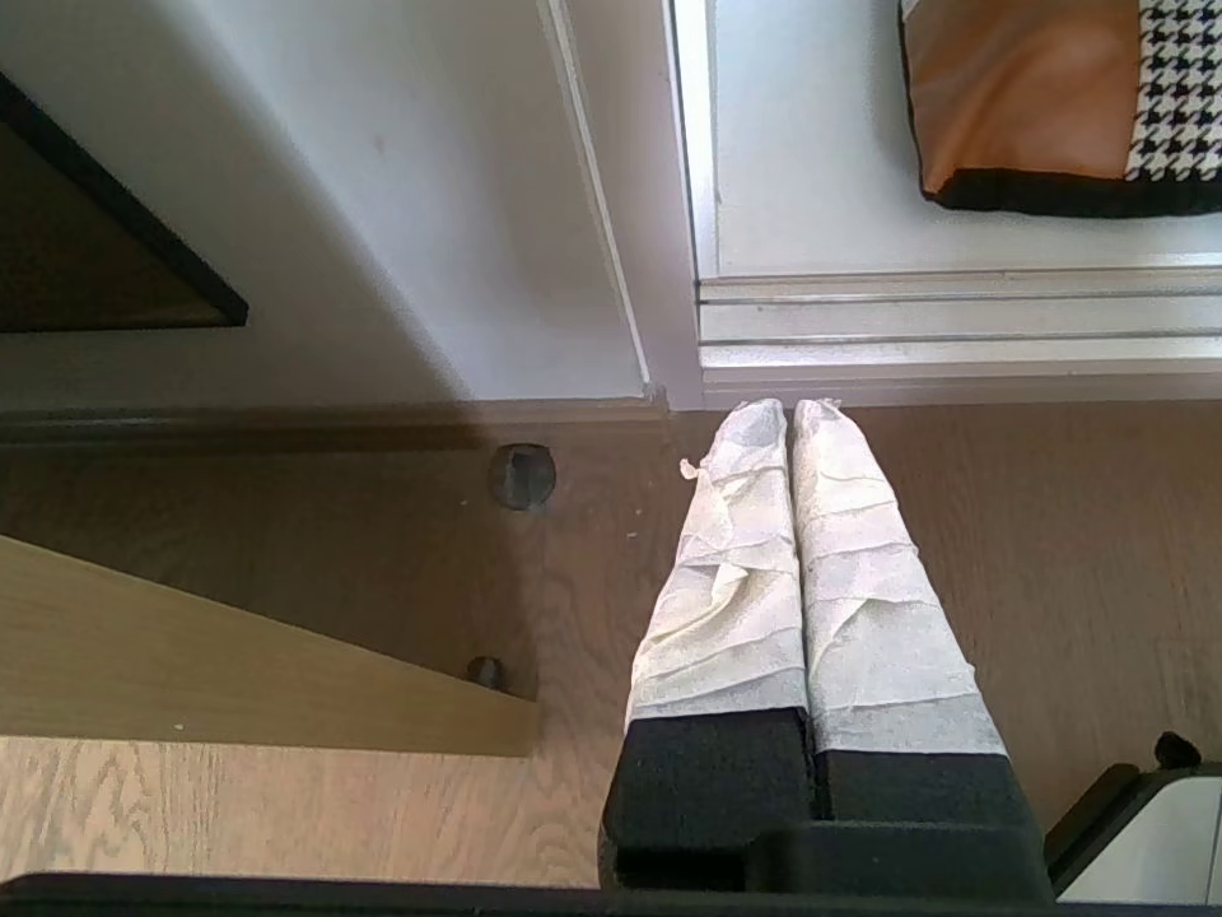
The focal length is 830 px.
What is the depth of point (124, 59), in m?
0.375
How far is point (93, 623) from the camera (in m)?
0.218
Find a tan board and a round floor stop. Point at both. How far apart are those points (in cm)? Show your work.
Tan board: at (139, 651), depth: about 23.6 cm
Round floor stop: at (521, 473), depth: about 77.0 cm
Offset in the image plane: about 5.1 cm
Depth offset = 77.0 - 23.6 = 53.4 cm
Distance = sqrt(offset in the image plane^2 + depth offset^2) = sqrt(5.1^2 + 53.4^2) = 53.6 cm
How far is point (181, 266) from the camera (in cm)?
50.1
